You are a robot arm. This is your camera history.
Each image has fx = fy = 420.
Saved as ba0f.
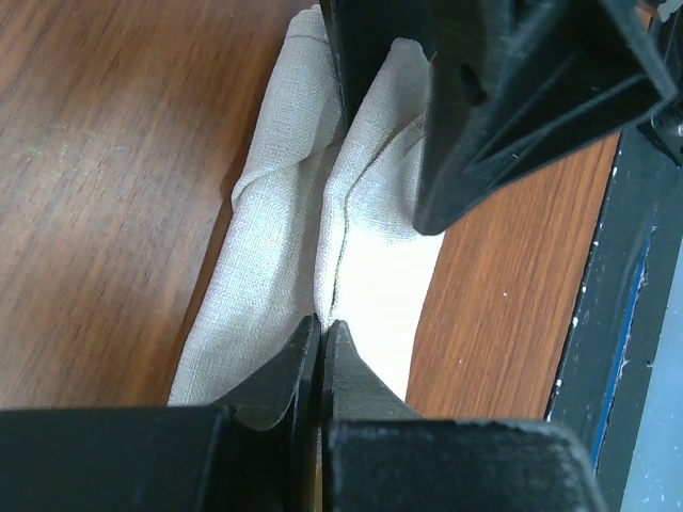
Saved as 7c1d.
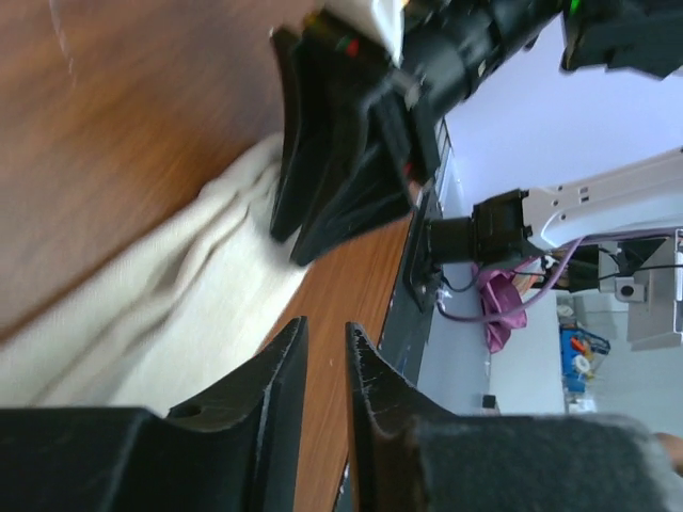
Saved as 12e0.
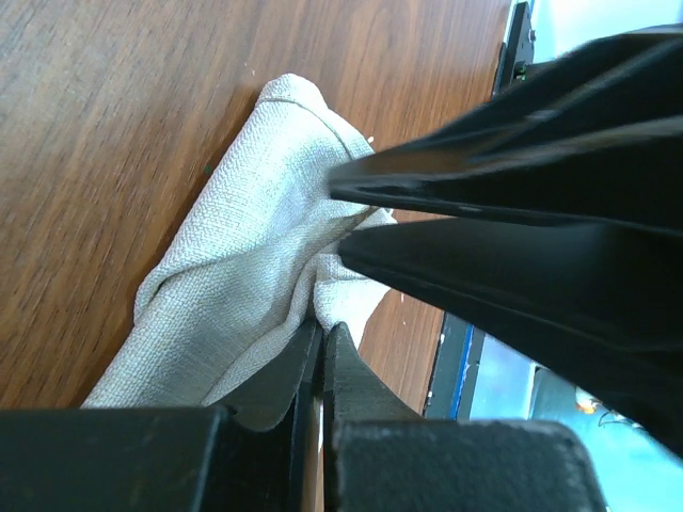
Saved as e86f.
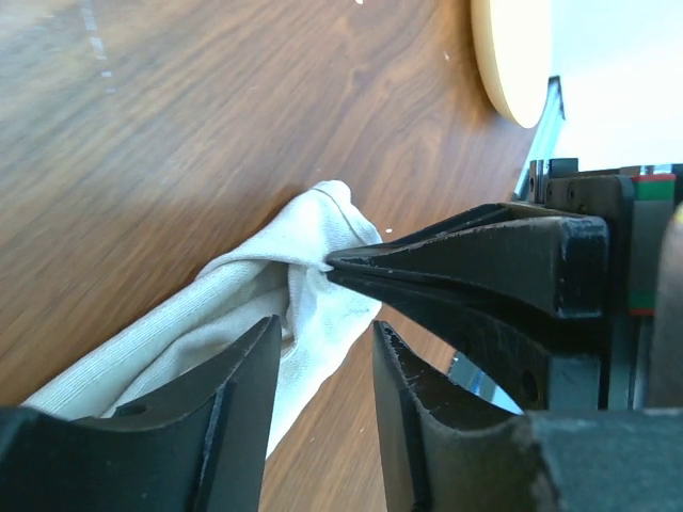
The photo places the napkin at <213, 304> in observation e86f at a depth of 167 mm.
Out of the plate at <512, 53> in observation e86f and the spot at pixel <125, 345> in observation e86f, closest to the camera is the spot at pixel <125, 345> in observation e86f.
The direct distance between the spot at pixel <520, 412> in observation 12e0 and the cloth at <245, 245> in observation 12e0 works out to 683 mm.
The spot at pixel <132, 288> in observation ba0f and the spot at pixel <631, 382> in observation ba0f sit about 342 mm from each other.
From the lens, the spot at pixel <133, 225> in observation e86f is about 148 mm away.
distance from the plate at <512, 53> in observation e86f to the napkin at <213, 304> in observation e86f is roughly 401 mm
